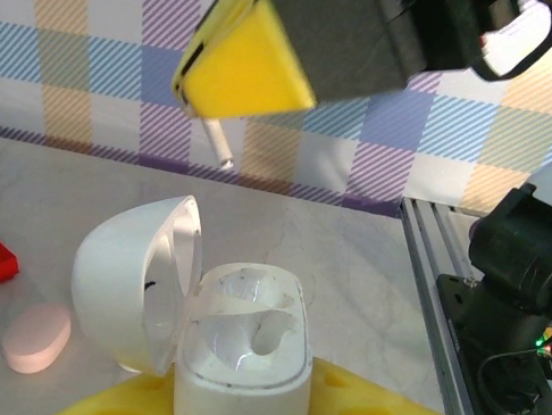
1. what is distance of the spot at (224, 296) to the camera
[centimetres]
Roughly 7.4 cm from the viewpoint.
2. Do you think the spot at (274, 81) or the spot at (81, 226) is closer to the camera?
The spot at (274, 81) is nearer the lens.
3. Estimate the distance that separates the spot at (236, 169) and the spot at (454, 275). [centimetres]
approx 37.2 cm
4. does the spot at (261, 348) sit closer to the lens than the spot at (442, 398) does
yes
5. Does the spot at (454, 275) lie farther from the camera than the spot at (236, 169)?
no
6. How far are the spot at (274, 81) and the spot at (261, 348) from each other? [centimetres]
roughly 8.9 cm
